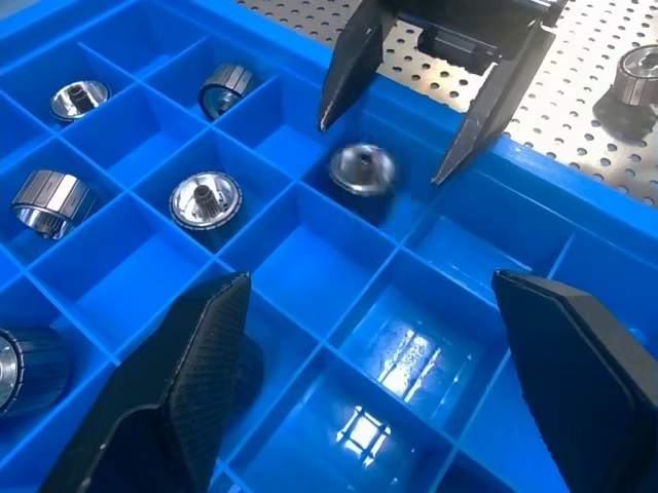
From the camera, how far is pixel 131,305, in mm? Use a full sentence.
Pixel 131,305 sits 190 millimeters from the camera.
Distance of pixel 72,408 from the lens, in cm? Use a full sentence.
In camera coordinates, pixel 72,408 has a depth of 14.2 centimeters.
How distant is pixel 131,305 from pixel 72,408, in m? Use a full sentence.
Between pixel 72,408 and pixel 131,305, the distance is 0.057 meters.
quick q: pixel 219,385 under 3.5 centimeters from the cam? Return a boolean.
False
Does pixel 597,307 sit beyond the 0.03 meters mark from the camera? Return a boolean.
True
